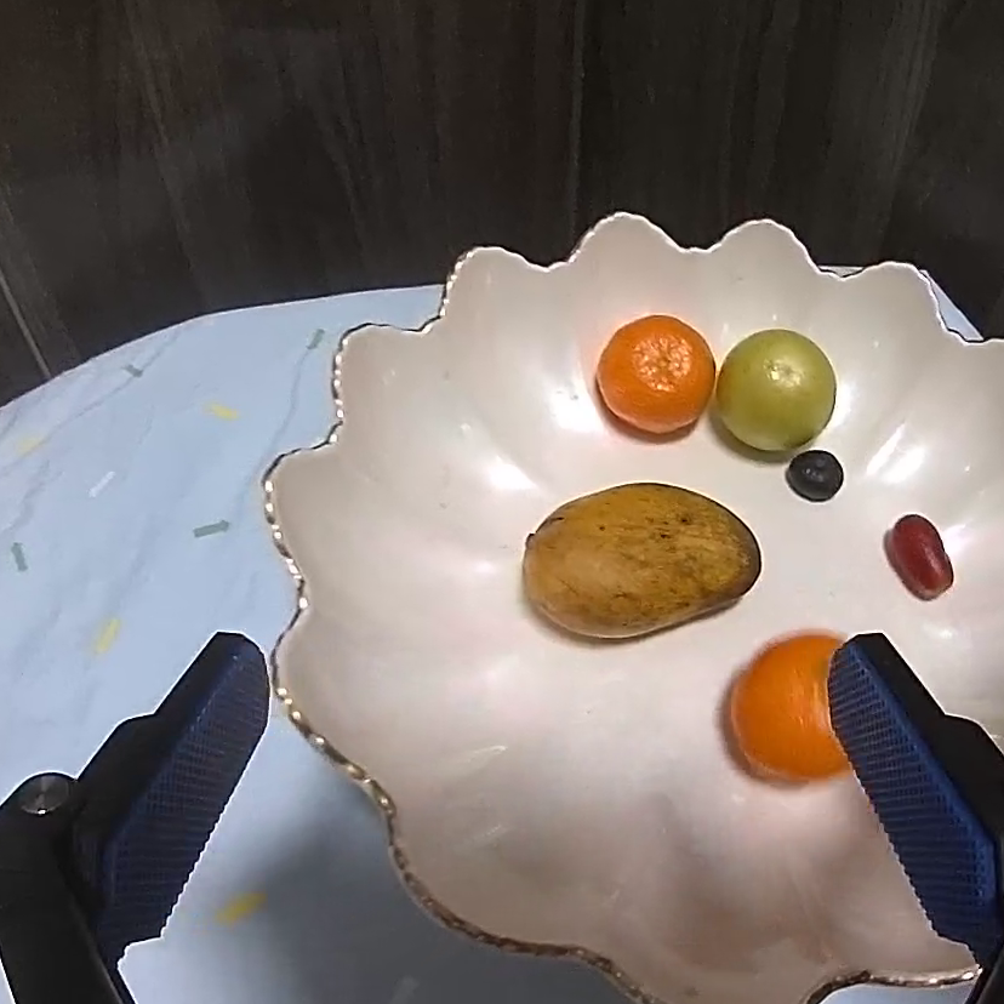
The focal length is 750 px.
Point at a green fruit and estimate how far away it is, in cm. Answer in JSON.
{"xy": [775, 389], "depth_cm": 26.9}
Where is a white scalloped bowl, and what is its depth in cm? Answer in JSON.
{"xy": [435, 411], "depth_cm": 26.8}
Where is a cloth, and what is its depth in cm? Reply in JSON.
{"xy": [72, 532], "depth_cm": 26.3}
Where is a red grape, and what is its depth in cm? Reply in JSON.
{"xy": [919, 555], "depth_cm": 24.8}
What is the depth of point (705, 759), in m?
0.21
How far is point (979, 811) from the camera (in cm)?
6.5
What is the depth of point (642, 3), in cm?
47.0
